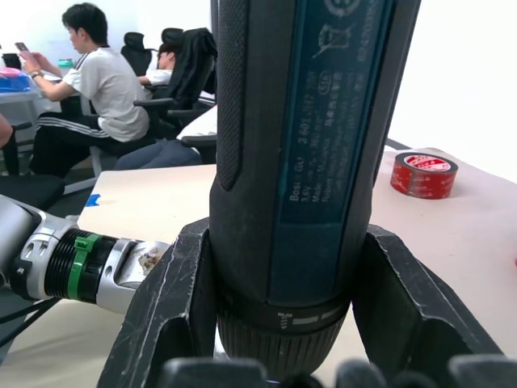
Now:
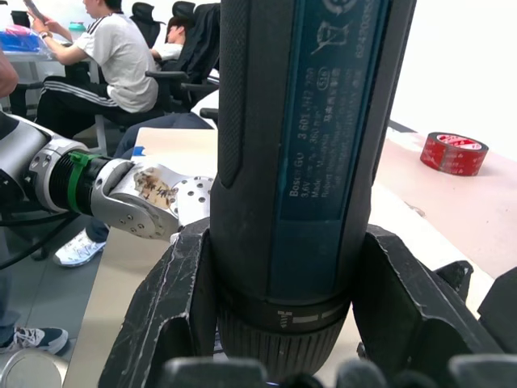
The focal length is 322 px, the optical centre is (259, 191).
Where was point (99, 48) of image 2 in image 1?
[86, 82]
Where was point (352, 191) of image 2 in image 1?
on the gripper
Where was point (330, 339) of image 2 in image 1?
on the gripper
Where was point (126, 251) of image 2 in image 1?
[44, 328]
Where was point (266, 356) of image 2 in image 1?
on the gripper
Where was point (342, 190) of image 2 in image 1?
on the gripper
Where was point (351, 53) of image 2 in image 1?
on the gripper
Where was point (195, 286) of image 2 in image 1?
on the gripper
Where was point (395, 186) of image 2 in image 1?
hidden
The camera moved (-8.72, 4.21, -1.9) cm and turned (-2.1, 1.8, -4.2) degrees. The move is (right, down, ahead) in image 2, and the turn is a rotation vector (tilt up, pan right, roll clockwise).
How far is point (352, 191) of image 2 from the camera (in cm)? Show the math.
Match in image 1: it moves with the camera, so can't triangulate
Estimated depth ≈ 6.2 cm
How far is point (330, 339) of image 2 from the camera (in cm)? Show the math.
Match in image 1: it moves with the camera, so can't triangulate
Estimated depth ≈ 8.2 cm
